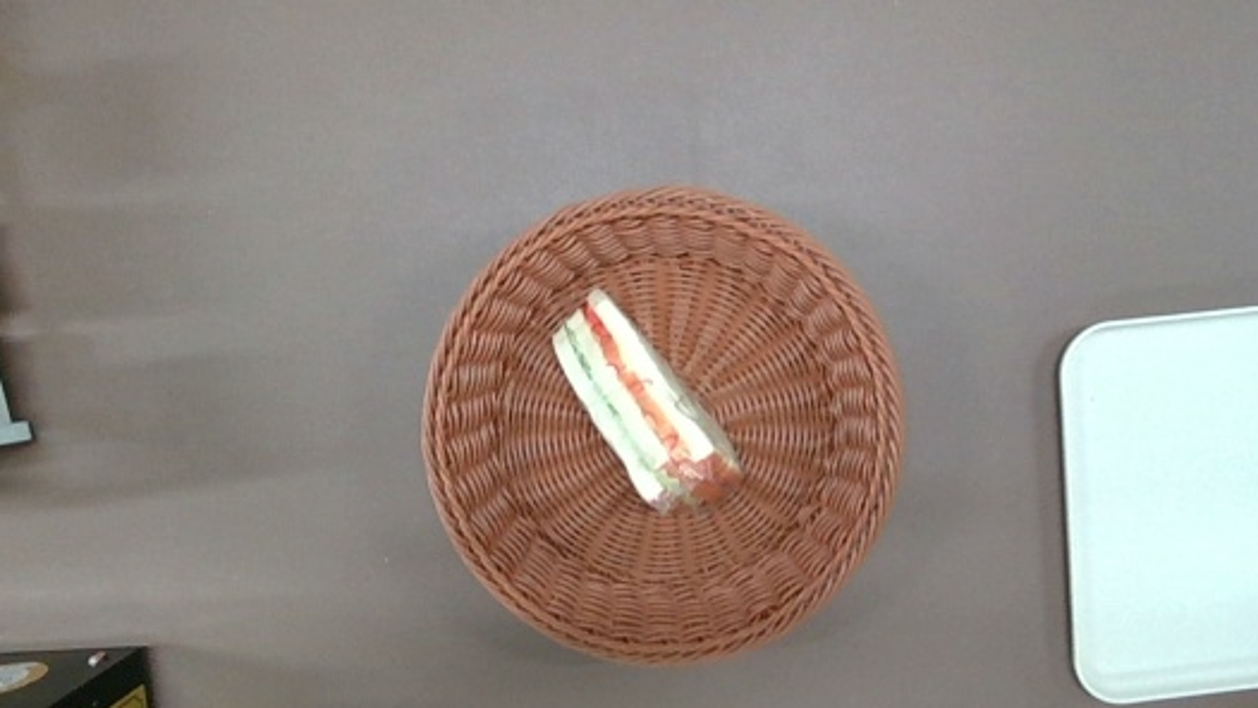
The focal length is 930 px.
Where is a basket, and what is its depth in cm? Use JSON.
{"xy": [498, 474], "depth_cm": 60.7}
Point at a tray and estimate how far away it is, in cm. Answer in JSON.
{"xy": [1252, 493], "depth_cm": 63.3}
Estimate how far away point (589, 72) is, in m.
0.592
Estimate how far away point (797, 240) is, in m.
0.551
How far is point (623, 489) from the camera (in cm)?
61.5
